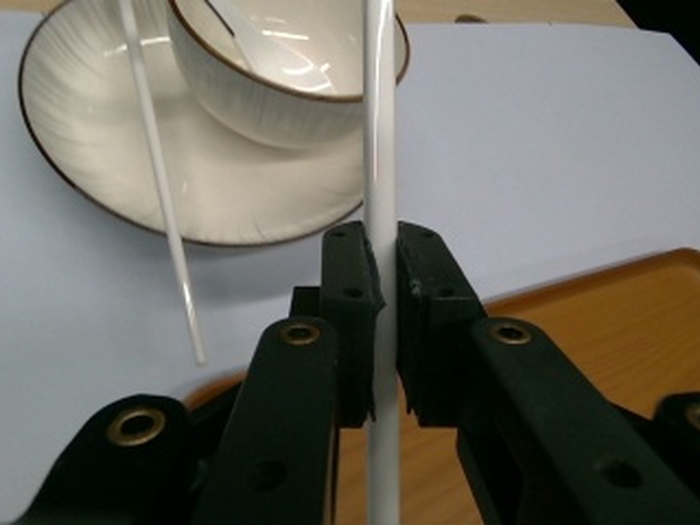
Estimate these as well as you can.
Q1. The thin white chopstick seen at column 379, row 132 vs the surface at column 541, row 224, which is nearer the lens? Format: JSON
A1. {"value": "thin white chopstick seen at column 379, row 132"}

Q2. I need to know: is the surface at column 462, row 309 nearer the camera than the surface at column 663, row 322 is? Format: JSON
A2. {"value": true}

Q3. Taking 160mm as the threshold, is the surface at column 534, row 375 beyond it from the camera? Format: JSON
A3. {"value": false}

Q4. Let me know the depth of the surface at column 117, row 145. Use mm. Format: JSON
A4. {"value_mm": 228}

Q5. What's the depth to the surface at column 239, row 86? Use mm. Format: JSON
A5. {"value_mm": 194}

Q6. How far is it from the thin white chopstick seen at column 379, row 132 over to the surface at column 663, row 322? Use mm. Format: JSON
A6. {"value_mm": 286}

